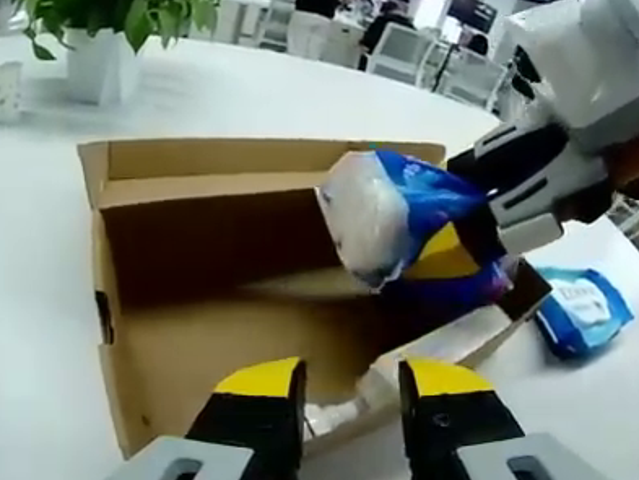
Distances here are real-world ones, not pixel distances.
What's the length of the vector from the spot at pixel <568, 259> to the spot at pixel <311, 352>? Round it. Tell me briefly.
Answer:
Around 0.45 m.
What's the length of the vector from the spot at pixel <308, 28> to the spot at pixel <576, 381>? Round it. Tell me briefly.
Answer:
Around 2.89 m.
What's the length of the vector from the spot at pixel <361, 222> to the spot at pixel <111, 152>? Round it. Tell me briefly.
Answer:
Around 0.26 m.
Between the spot at pixel <308, 28> and the spot at pixel <361, 222>, which is nearer the lens? Tell me briefly.
Answer:
The spot at pixel <361, 222>, it seems.
Please verify whether the lens is less than 0.61 m from the spot at pixel <522, 373>. True or false?
Answer:
true
Could you check which is nearer to the camera, the spot at pixel <311, 352> or the spot at pixel <111, 152>? Tell me briefly.
Answer:
The spot at pixel <311, 352>, by the look of it.
